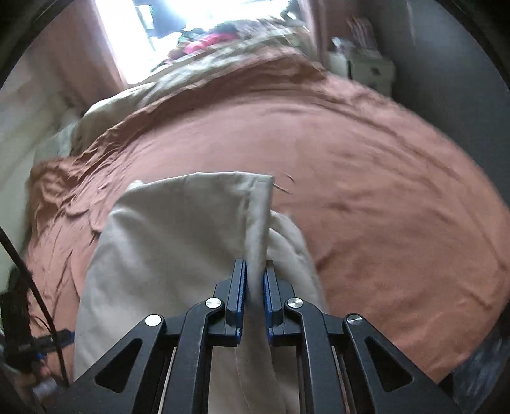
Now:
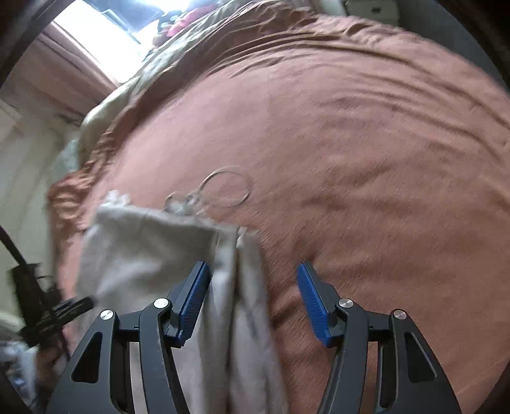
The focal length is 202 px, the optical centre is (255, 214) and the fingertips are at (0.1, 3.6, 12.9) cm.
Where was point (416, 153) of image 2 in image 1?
[388, 187]
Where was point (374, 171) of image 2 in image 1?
[366, 194]
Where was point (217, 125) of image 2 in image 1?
[250, 149]
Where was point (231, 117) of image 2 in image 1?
[262, 146]
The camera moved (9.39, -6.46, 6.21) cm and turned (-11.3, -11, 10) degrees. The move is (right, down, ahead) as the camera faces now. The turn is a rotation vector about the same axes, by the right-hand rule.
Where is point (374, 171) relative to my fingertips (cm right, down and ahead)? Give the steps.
In image 1: (366, 194)
Lens distortion: too large to triangulate
Depth ≈ 15.1 cm
Right of the camera ≈ 10.3 cm
Down from the camera ≈ -3.7 cm
Offset = (right, down, depth) - fingertips = (10.3, -3.7, 15.1) - (0.1, 3.6, 12.9) = (10.2, -7.3, 2.2) cm
Is that point where the fingertips would close? no
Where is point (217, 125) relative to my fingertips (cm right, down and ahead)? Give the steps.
In image 1: (250, 149)
Lens distortion: small
Without the rotation = (250, 149) rotated by (11.3, 11, -10) degrees = (274, 99)
Parallax in x = 274 - 217 = 57 px
Pixels from centre = 274 - 255 = 19 px
Depth = (focal length * move right - pixels from centre * move ahead) / parallax = (202 * 9.39 - 19 * 6.21) / 57 = (1896.78 - 117.99) / 57 = 1778.79 / 57 = 31.2 cm
Right of the camera ≈ -6.5 cm
Down from the camera ≈ -14.9 cm
Offset = (right, down, depth) - fingertips = (-6.5, -14.9, 31.2) - (0.1, 3.6, 12.9) = (-6.6, -18.5, 18.3) cm
Is that point where the fingertips would close? no
